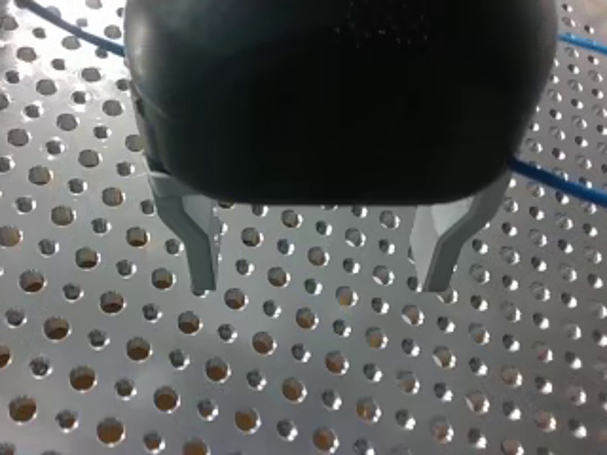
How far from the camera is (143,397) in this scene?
19.0 cm

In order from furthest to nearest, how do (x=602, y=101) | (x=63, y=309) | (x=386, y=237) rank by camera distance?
(x=602, y=101)
(x=386, y=237)
(x=63, y=309)

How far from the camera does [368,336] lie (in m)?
0.225

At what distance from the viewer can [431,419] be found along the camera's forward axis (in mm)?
214

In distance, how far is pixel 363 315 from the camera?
0.745ft

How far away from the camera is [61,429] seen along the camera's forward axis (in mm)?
179

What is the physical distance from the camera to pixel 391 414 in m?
0.211

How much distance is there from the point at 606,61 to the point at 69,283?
0.326 metres

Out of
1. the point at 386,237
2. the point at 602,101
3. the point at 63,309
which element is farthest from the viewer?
the point at 602,101

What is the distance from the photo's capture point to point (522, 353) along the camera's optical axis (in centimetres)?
23.8

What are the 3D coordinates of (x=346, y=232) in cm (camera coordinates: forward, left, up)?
(24.7, -1.8, -0.2)

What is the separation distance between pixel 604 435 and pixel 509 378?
42 mm

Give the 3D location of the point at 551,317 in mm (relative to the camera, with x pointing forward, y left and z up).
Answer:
(251, -105, -39)

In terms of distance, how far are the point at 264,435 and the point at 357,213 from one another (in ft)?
0.342

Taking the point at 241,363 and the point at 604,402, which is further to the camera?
the point at 604,402

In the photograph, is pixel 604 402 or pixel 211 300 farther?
pixel 604 402

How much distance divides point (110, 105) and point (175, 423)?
13.8 centimetres

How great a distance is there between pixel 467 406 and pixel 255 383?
0.268ft

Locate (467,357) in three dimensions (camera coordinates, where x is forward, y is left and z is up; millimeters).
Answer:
(231, -65, -52)

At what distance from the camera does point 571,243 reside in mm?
275

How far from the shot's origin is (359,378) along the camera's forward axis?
0.214 m

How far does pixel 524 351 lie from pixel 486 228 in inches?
2.26

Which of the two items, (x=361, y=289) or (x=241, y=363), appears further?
(x=361, y=289)
